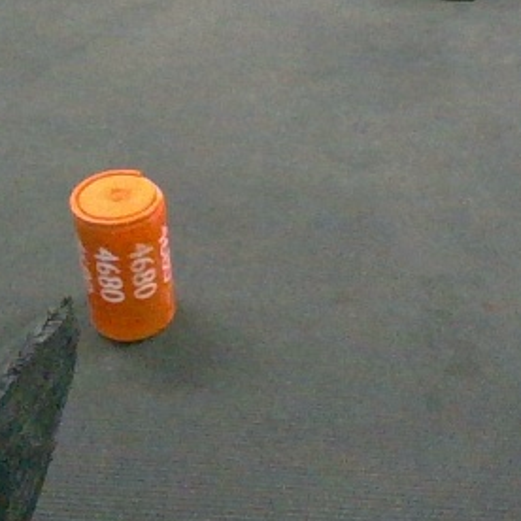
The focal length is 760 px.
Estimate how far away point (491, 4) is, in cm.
88.4
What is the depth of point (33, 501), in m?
0.094
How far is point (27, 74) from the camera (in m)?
0.689
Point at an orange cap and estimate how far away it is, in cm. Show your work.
Pixel: (125, 257)
Opposite edges: (111, 171), (142, 338)
Size in the image = √((142 - 111)² + (338 - 171)²) = 170 px
True size ≈ 8.9 cm
Distance from the camera = focal length · true size / size in the image = 760 · 8.9 / 170 = 39.8 cm
